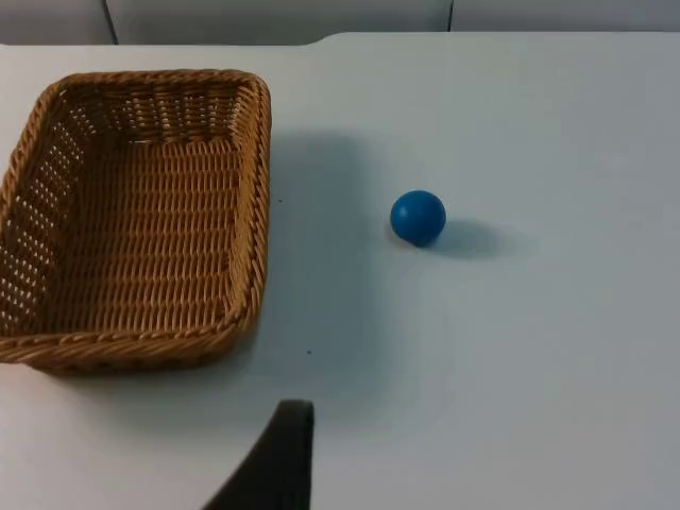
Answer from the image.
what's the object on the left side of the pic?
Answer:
a brown wicker basket
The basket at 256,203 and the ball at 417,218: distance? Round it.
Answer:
Around 12 cm.
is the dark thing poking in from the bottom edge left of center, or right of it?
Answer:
left of center
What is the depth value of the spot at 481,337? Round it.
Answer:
Around 46 cm.
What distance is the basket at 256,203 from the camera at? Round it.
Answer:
Around 47 cm.
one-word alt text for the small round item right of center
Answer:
Ball
